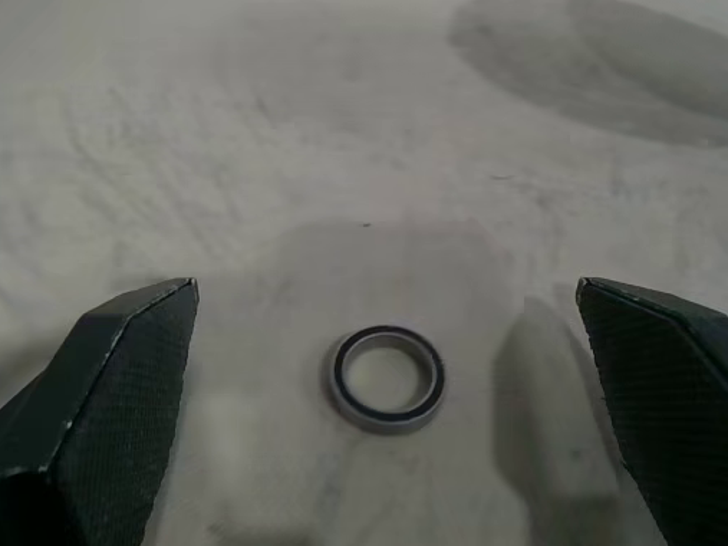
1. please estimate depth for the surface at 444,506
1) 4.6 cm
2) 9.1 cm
2
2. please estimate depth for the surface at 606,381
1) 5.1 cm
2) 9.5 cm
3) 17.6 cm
2
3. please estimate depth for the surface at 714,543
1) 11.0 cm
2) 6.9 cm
2
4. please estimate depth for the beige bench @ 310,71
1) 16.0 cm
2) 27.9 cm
1
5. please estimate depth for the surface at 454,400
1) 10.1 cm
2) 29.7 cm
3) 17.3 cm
1
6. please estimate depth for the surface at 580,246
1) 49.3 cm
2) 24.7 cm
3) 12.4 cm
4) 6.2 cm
3
